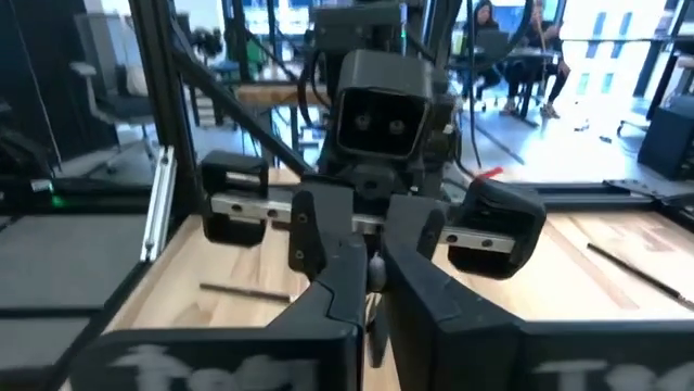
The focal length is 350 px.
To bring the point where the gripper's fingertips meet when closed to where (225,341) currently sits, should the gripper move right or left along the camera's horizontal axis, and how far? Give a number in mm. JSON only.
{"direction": "left", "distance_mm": 22}

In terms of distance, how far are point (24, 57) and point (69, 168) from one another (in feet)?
2.581

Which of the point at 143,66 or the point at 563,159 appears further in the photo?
the point at 563,159

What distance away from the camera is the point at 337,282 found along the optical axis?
74 mm

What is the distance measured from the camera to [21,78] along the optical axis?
7.745 feet

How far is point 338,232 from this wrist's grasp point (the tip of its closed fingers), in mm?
62

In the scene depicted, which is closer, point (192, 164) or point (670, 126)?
point (192, 164)

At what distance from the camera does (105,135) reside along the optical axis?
9.676 ft

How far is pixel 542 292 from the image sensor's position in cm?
38.3

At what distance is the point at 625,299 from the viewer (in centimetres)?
37.3

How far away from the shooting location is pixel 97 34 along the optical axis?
7.964ft

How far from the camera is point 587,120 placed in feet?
12.389

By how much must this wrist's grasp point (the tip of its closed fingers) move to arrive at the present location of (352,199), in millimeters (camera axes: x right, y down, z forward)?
(-6, -15, 82)

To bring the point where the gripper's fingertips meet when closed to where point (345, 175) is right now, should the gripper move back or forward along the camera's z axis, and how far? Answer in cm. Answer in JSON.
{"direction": "forward", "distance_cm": 9.2}

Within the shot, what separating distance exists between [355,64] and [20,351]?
1.235 feet

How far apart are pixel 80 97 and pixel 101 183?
2788 millimetres

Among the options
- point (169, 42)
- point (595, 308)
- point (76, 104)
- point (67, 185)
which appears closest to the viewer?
point (595, 308)

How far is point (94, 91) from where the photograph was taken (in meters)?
2.547

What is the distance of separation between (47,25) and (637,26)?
5243 millimetres

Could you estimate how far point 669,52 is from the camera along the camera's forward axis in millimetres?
3316

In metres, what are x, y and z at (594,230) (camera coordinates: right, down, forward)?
(0.352, 0.053, 0.494)

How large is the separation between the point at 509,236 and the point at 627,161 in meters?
3.559

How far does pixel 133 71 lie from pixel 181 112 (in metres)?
2.688

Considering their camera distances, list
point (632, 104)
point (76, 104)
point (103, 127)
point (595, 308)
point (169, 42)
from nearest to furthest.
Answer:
point (595, 308) → point (169, 42) → point (76, 104) → point (103, 127) → point (632, 104)

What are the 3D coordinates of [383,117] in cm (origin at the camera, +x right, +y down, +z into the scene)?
(2.0, -4.0, 18.8)

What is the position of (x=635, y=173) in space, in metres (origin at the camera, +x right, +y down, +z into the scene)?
(2.234, -0.153, 2.690)

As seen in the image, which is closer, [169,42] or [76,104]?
[169,42]
